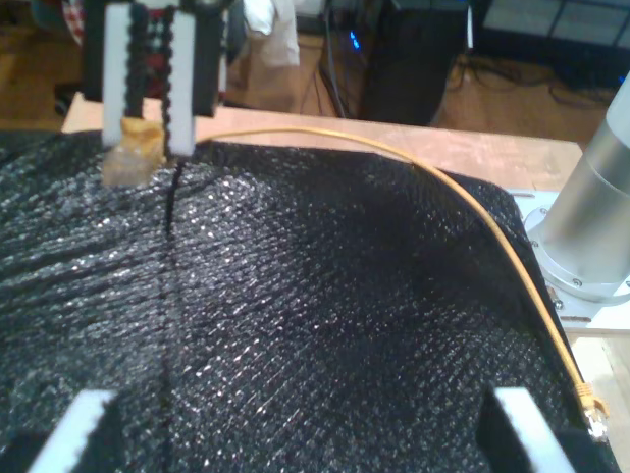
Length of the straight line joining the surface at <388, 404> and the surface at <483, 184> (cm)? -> The vector from the surface at <388, 404> to the surface at <483, 184> has a length of 26.7 cm.
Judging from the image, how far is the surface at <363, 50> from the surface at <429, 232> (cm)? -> The surface at <363, 50> and the surface at <429, 232> sit about 148.7 cm from each other.
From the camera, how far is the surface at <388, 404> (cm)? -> The distance between the camera and the surface at <388, 404> comes out to 39.5 cm.
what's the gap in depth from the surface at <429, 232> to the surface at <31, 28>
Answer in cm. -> The front-to-back separation from the surface at <429, 232> back to the surface at <31, 28> is 154.1 cm.
